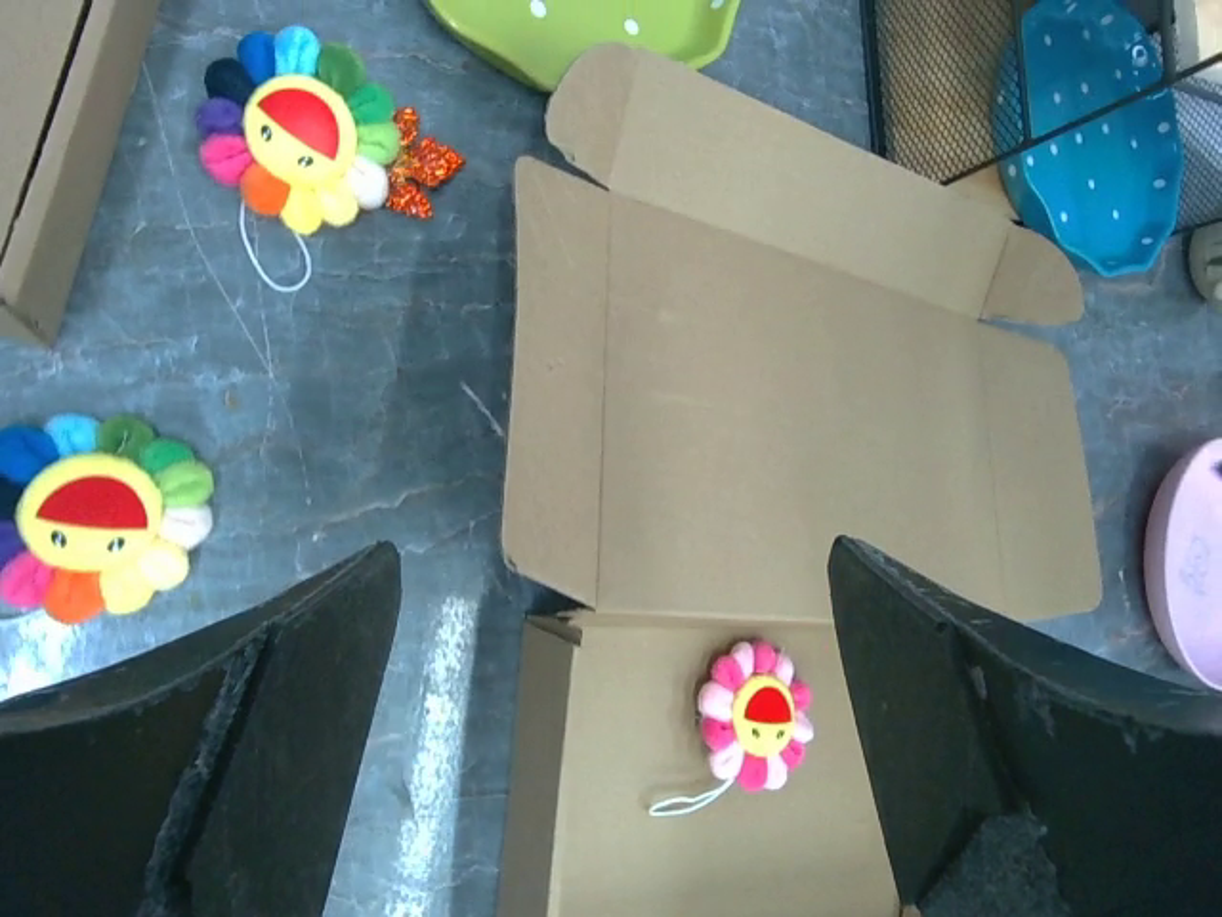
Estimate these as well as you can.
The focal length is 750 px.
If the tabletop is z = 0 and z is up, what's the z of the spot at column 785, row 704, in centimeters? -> It's 2.0 centimetres up.
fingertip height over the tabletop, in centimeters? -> The drop is 18.4 centimetres.
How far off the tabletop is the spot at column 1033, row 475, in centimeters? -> It's 5.6 centimetres up.
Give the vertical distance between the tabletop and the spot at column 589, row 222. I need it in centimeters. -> It's 4.3 centimetres up.
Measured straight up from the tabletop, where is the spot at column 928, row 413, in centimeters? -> It's 4.4 centimetres up.
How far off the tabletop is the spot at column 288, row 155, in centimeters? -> It's 1.8 centimetres up.
